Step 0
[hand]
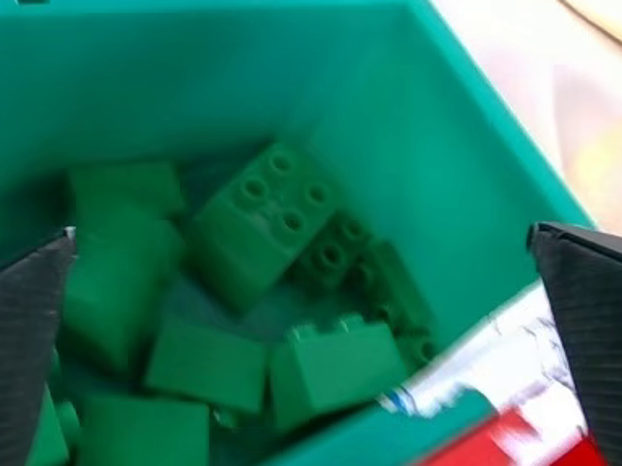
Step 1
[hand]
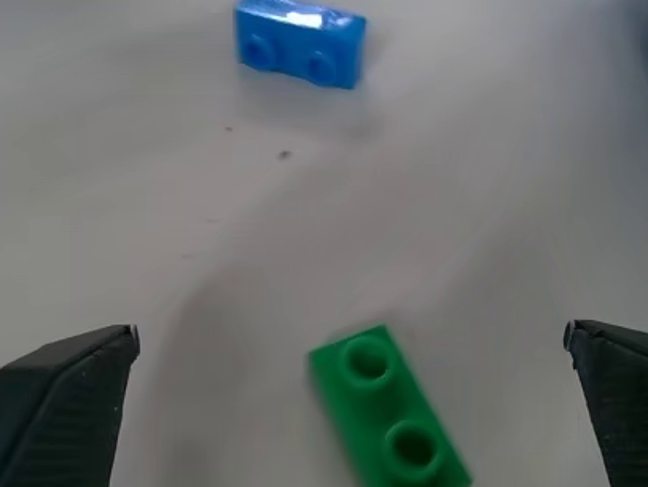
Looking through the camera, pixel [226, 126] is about 15.1cm away.
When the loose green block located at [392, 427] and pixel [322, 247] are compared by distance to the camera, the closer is the loose green block located at [392, 427].
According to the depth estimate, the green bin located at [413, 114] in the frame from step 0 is 20.8cm from the camera.
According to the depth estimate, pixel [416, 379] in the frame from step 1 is 10.9cm from the camera.
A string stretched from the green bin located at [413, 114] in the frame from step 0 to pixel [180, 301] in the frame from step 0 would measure 9.5cm.
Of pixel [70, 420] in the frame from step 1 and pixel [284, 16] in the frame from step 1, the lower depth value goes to pixel [70, 420] in the frame from step 1.
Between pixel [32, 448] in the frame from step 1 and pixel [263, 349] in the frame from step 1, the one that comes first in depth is pixel [32, 448] in the frame from step 1.
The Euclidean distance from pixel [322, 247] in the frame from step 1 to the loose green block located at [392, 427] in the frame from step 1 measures 4.3cm.
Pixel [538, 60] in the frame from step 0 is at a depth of 38.7cm.
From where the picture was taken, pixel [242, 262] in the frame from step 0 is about 19.2cm away.
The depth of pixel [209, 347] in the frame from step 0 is 17.3cm.
